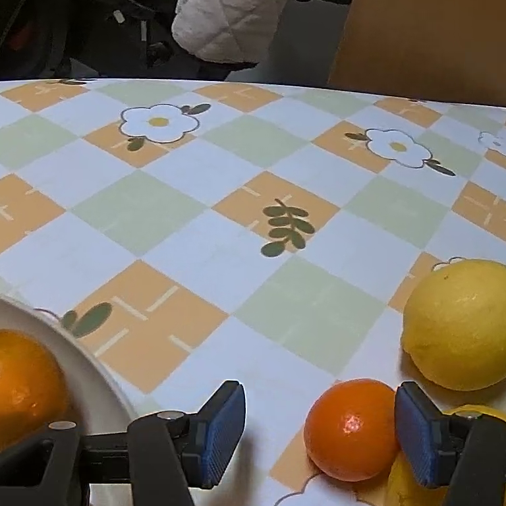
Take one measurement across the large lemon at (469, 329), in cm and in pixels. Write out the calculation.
Real size ≈ 5.6 cm
Edge pixels: (469, 259), (469, 390)
Size in pixels = 390 − 259 = 131 px
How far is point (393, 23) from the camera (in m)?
0.534
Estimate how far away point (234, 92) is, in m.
0.376
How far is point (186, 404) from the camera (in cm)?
18.5
